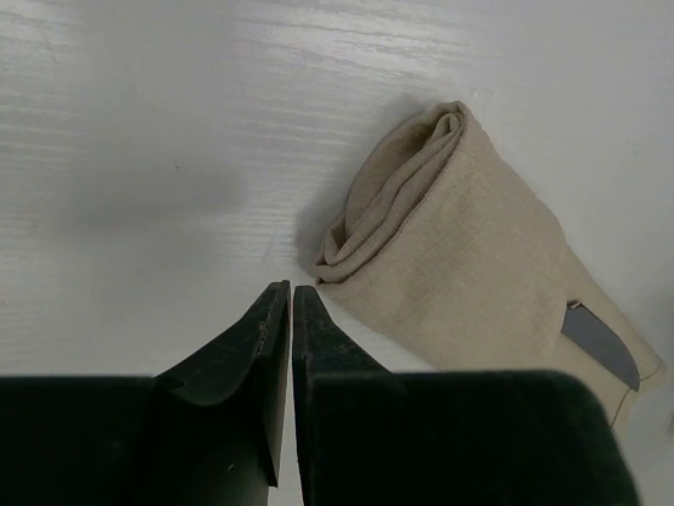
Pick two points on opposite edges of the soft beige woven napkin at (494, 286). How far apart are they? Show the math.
Physical size ≈ 8.4 cm
Endpoints: (414, 352), (562, 232)
Size in the image = √((562 − 414)² + (352 − 232)²) = 191 px
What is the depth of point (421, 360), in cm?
24.8
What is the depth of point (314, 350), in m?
0.090
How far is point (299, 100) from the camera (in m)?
0.172
